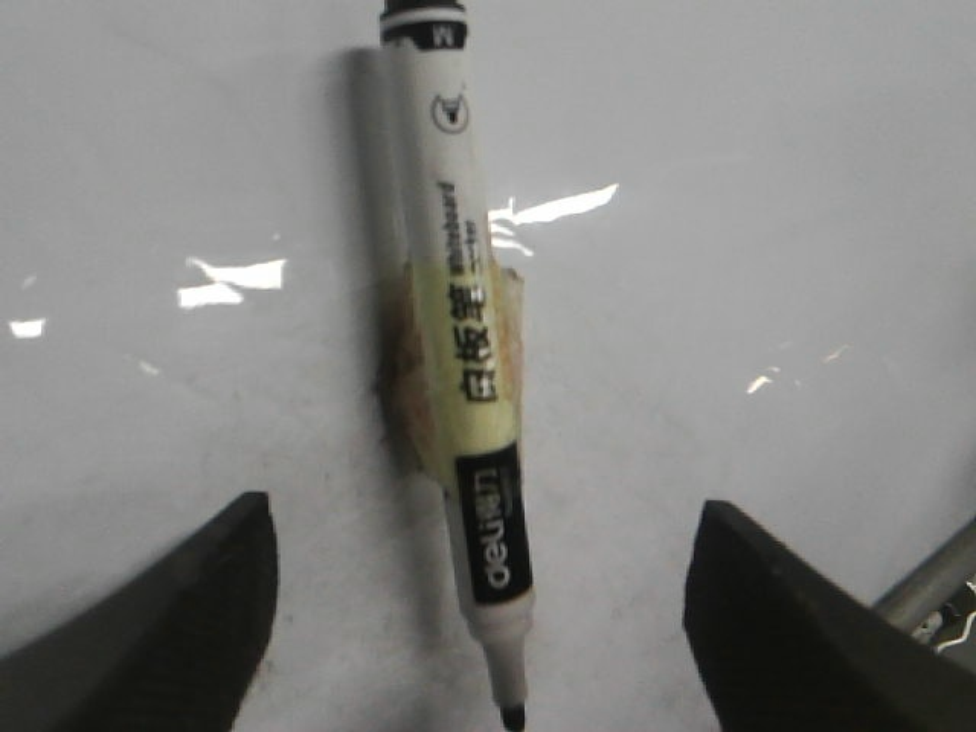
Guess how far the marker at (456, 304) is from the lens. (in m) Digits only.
0.124
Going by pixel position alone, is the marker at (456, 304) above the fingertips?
yes
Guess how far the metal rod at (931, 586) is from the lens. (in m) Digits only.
0.272
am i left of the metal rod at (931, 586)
yes
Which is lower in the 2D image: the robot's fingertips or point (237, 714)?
point (237, 714)
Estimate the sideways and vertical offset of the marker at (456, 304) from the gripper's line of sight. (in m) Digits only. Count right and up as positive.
[-0.005, 0.033]
